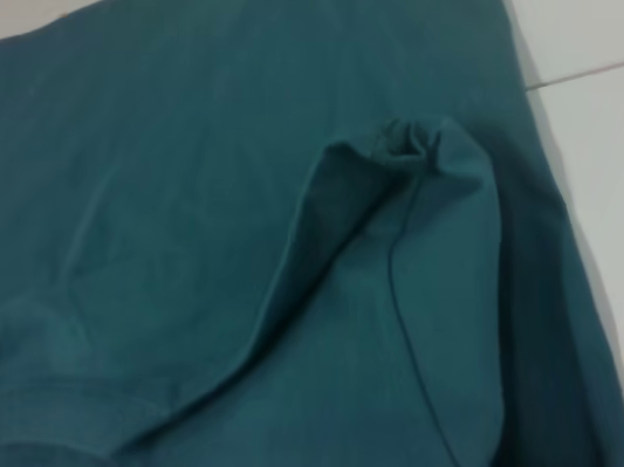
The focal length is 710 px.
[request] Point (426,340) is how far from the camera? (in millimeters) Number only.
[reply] 250
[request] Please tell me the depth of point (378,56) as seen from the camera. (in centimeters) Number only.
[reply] 35.5
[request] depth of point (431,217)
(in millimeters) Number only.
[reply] 276
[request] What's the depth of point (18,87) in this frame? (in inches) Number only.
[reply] 19.2
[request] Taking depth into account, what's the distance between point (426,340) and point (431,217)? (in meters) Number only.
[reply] 0.051
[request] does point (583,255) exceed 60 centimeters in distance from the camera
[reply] No.
